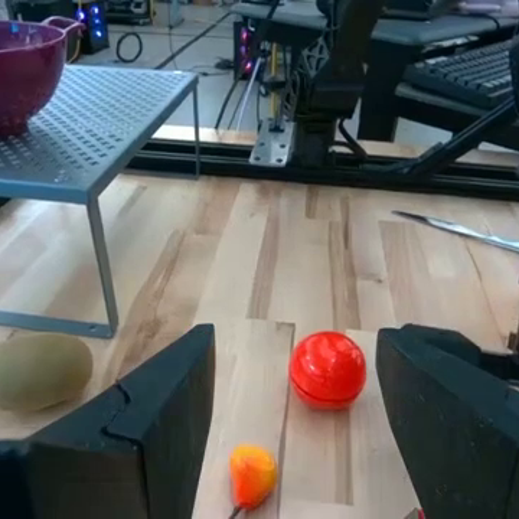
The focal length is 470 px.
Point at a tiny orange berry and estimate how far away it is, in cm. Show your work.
Location: (251, 472)
Edge pixels: (230, 481), (276, 480)
Size in the image = √((276 − 230)² + (481 − 480)²) = 46 px
Real size ≈ 2.7 cm
Depth = focal length × real size ÷ size in the image = 470 × 2.7 ÷ 46 = 27.6 cm
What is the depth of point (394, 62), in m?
0.81
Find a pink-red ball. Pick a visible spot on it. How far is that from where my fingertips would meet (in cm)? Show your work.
Where the fingertips would meet: pixel (298, 345), depth ≈ 11.0 cm
Pink-red ball: pixel (327, 369), depth ≈ 31.4 cm
Forward = object depth − fingertip depth = 31.4 − 11.0 = 20.4 cm
Right of the fingertips ≈ 3.9 cm
Down from the fingertips ≈ 5.2 cm
Straight-line distance = √(forward² + right² + down²) = √(20.4² + 3.9² + 5.2²) = 21.4 cm
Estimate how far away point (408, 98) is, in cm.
80.8
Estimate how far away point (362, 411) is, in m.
0.33
